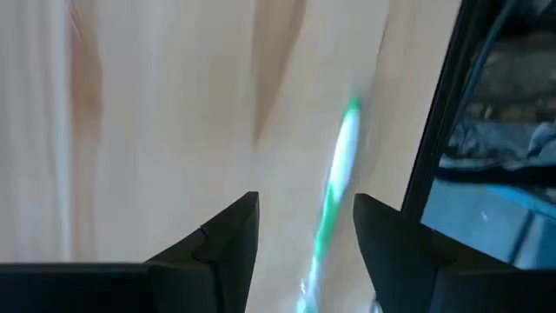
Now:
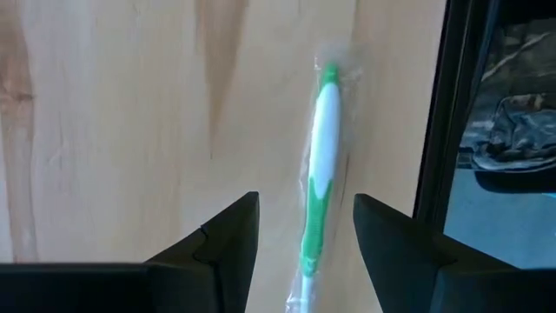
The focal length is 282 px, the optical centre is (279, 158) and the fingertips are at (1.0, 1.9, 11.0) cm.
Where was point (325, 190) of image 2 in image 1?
[341, 195]
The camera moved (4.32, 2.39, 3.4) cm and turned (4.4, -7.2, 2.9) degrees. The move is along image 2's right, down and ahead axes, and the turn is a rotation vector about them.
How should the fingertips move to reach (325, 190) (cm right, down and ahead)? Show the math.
In image 1: (341, 195)
Lens distortion: small
Without the rotation = (341, 195) rotated by (-4.4, 7.2, -2.9) degrees = (383, 215)
Shift in x = 383 - 325 = 58 px
Pixels from centre = 383 - 279 = 104 px
Depth = (focal length · move right - pixels from centre · move ahead) / shift = (282 · 4.32 - 104 · 3.4) / 58 = (1218.24 - 353.6) / 58 = 864.64 / 58 = 14.9 cm
Right of the camera = (x - centre x) · depth / focal length = (325 - 279) · 14.9 / 282 = 2.4 cm
Down from the camera = (y - centre y) · depth / focal length = (190 - 158) · 14.9 / 282 = 1.7 cm
Offset = (right, down, depth) - fingertips = (2.4, 1.7, 14.9) - (1.0, 1.9, 11.0) = (1.4, -0.2, 3.9) cm
Is that point where the fingertips would close? no
